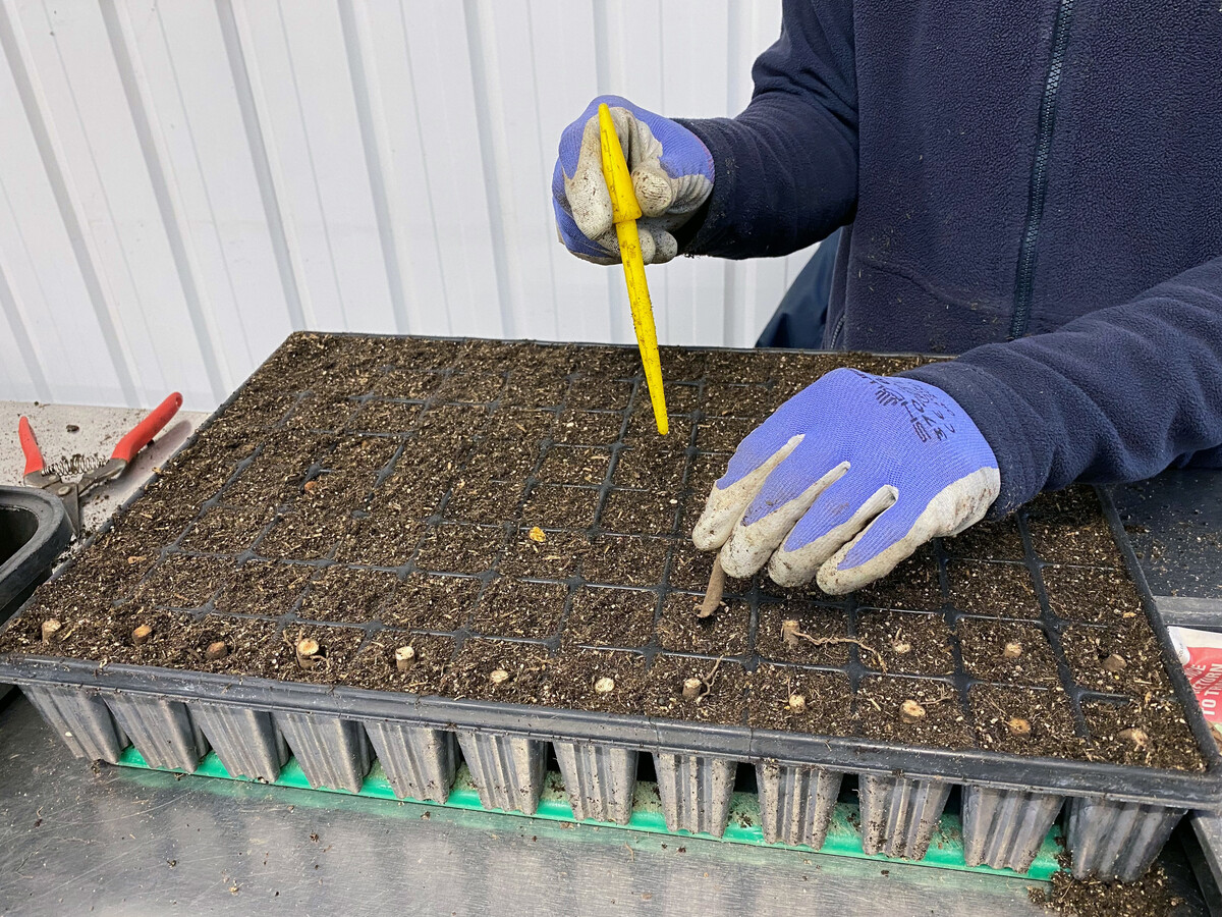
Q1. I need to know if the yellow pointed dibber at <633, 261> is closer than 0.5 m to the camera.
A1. No

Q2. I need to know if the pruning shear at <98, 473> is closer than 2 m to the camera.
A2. Yes

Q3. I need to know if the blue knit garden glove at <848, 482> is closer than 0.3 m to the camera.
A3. No

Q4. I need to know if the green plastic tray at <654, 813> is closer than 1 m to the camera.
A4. Yes

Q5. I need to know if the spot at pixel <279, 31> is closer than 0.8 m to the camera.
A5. No

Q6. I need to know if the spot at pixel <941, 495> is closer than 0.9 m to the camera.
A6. Yes

